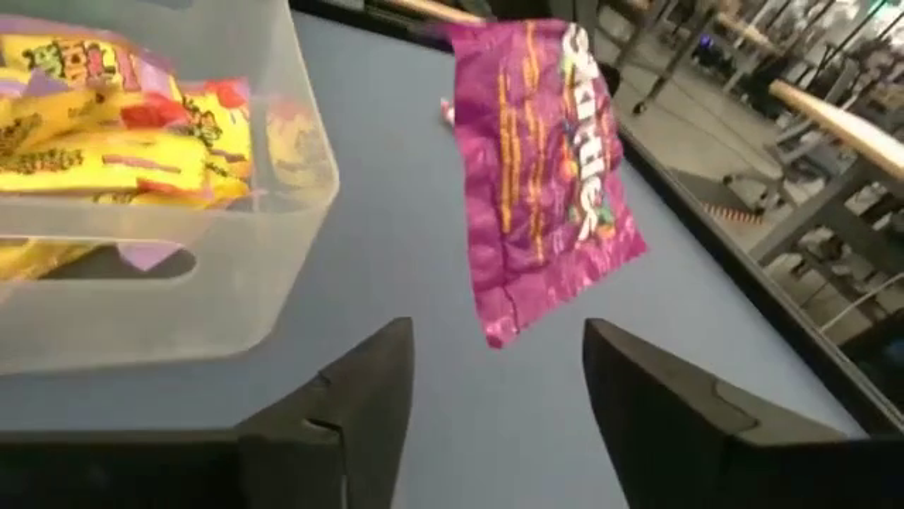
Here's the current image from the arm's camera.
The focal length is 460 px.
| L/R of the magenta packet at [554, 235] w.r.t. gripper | right |
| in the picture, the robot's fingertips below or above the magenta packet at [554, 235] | below |
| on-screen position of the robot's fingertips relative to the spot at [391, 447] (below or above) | above |
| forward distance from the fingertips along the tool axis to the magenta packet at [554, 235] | 1.1cm |
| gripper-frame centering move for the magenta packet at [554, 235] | 1.4cm right; 2.1cm up |
